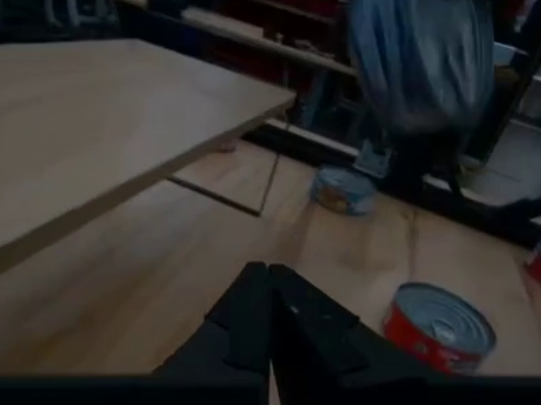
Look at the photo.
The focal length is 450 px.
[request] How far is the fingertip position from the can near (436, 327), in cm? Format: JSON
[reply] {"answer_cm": 30.5}
